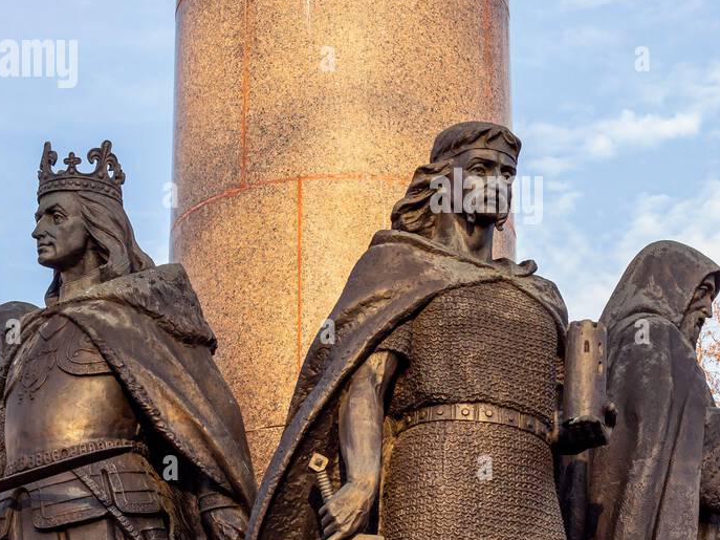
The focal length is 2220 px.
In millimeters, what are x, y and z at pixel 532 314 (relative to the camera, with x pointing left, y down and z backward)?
(-778, 198, -9990)

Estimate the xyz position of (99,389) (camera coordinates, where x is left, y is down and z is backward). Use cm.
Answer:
(121, 55, -1042)

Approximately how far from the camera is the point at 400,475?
380 inches

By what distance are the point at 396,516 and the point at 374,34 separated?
3393 millimetres

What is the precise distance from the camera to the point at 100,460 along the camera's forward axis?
1022cm

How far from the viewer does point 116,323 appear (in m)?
10.5

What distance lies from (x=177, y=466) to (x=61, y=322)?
0.88 m

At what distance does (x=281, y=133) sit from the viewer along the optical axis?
1190 centimetres

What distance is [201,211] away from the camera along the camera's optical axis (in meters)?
12.1

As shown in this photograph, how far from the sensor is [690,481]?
10425 millimetres

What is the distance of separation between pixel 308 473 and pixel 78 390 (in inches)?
49.7

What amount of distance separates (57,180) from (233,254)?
129 centimetres

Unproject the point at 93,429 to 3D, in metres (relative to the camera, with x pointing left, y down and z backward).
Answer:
(1.22, 0.73, -10.34)

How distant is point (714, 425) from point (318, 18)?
10.4 feet

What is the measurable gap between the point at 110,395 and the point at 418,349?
5.09 ft

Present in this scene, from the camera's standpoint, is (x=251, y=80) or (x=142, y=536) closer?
(x=142, y=536)

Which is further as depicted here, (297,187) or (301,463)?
(297,187)

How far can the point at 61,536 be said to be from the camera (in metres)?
10.1

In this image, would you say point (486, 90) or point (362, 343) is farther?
point (486, 90)

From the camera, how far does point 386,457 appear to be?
979cm

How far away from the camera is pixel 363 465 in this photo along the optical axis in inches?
376
